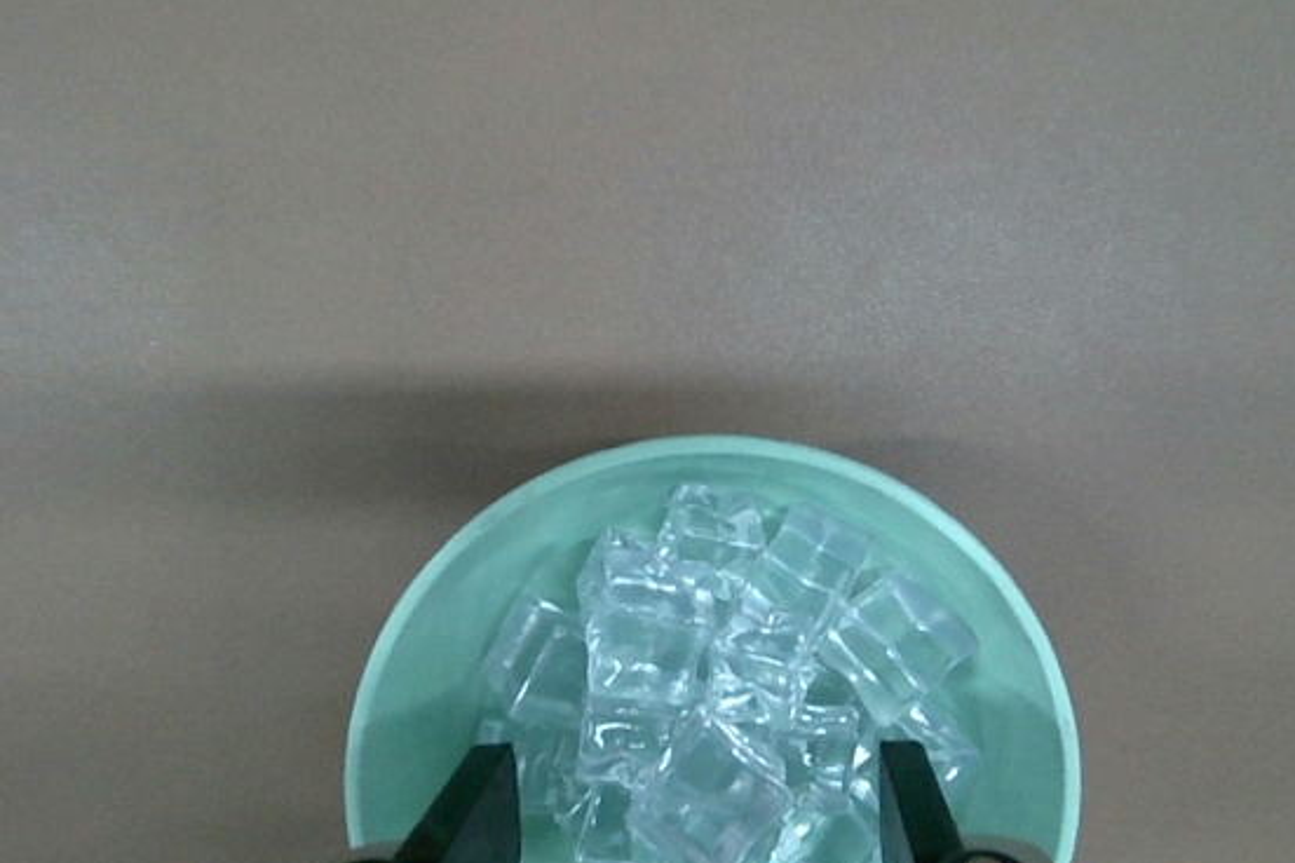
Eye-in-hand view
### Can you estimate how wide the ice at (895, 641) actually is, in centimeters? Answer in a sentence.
To fit around the ice at (895, 641), the fingers should spread 2.5 cm.

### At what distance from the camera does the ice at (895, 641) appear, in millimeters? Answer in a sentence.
From the lens, the ice at (895, 641) is about 190 mm away.

